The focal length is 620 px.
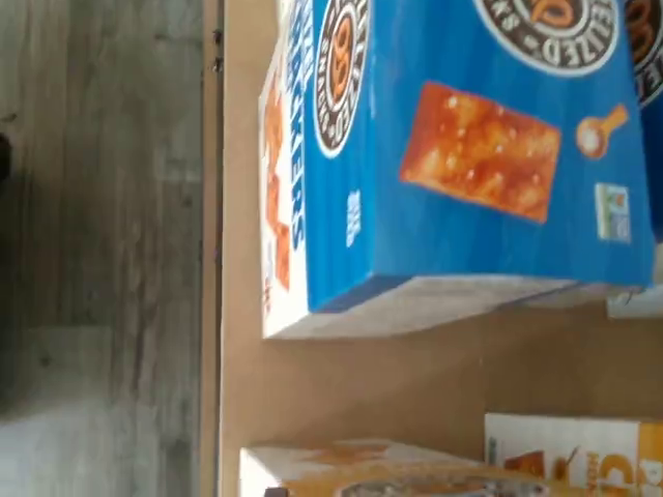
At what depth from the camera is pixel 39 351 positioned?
3.177 feet

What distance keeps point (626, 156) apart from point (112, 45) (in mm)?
1117

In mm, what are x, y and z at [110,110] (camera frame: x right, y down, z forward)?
(-394, -256, 1075)

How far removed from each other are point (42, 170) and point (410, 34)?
3.351ft

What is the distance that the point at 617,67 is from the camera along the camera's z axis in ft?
0.50

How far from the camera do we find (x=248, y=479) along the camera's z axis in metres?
0.28

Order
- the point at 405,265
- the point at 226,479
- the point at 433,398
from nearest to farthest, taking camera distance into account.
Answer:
the point at 405,265
the point at 226,479
the point at 433,398

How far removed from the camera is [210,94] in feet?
3.43

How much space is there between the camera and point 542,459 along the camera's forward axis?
0.29m

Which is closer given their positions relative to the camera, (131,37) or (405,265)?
(405,265)

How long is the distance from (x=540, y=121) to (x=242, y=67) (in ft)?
0.84

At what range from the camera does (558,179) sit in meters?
0.14

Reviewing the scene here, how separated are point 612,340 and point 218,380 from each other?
234mm

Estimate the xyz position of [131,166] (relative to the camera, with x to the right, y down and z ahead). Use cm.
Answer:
(-35.5, -15.9, 106.3)

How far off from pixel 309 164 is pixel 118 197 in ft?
3.00

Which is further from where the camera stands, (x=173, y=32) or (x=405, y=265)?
(x=173, y=32)

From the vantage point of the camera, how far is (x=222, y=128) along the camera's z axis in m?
0.39

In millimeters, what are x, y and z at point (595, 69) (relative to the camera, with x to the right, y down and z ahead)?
(61, -46, 151)

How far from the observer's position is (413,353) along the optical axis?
348mm

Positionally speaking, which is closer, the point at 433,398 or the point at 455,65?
the point at 455,65

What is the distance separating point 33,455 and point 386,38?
3.220 ft

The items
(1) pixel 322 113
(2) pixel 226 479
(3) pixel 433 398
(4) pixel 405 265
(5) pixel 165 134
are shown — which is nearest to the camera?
(4) pixel 405 265

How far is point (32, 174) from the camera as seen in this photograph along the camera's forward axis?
1022 millimetres
